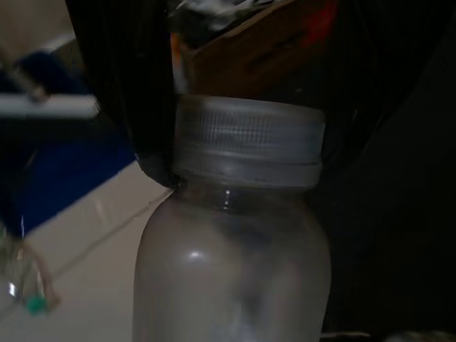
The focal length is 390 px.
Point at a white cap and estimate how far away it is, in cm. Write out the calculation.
Location: (243, 142)
Edge pixels: (175, 136), (320, 150)
Size in the image = √((320 - 175)² + (150 - 136)²) = 146 px
Actual size ≈ 3.2 cm
Depth = focal length · actual size / size in the image = 390 · 3.2 / 146 = 8.5 cm
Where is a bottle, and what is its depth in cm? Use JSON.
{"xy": [6, 262], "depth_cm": 55.7}
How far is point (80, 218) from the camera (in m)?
0.61
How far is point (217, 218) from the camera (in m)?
0.09
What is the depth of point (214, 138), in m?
0.08
